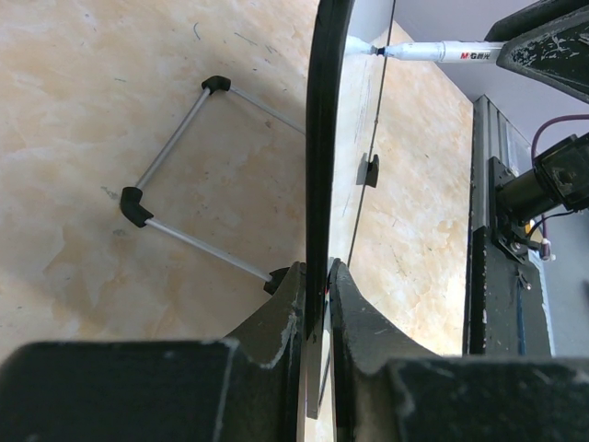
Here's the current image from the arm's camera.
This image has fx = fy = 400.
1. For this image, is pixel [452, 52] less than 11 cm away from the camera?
Nope
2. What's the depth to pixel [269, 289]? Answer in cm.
26.5 cm
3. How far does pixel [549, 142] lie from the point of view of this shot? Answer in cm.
77.2 cm
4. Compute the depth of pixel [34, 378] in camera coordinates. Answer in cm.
3.4 cm
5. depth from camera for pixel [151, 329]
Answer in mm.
214 mm
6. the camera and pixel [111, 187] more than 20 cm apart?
Yep
